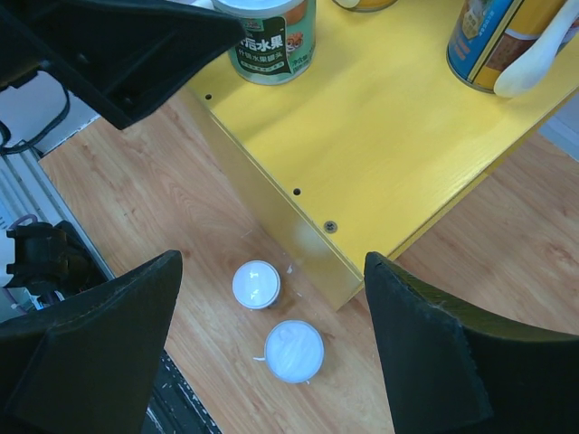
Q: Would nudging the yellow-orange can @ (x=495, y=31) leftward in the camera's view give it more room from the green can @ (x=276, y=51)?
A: no
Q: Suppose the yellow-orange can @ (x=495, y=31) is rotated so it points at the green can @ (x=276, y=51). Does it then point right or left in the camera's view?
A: left
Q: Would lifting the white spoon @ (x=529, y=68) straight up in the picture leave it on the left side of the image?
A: no
